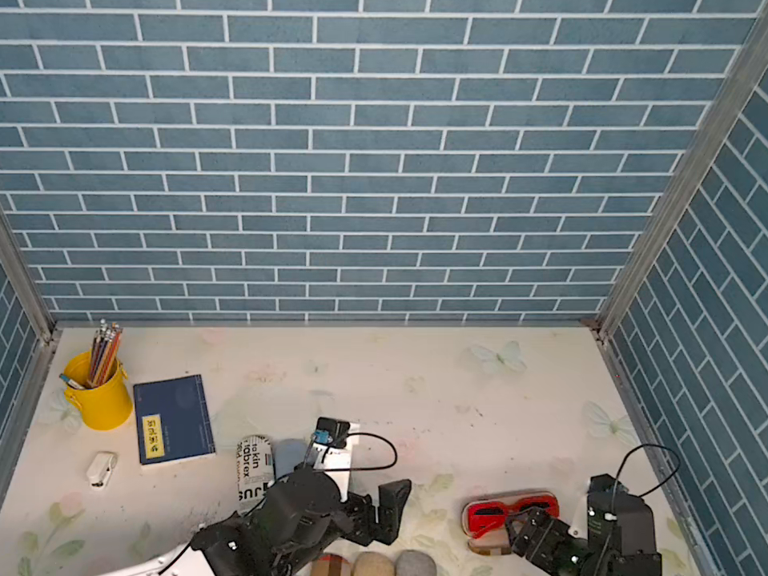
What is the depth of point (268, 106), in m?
0.914
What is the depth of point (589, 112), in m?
0.926
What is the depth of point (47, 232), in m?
1.089
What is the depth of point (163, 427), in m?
1.053
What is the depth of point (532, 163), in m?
0.991
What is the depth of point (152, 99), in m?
0.905
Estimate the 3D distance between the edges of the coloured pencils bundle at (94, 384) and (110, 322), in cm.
11.8
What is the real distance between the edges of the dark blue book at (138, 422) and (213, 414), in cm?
13.3
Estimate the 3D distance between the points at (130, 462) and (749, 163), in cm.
108.2
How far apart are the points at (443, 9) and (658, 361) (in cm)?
73.4
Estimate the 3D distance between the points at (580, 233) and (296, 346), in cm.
58.0
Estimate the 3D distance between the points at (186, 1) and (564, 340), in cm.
92.9
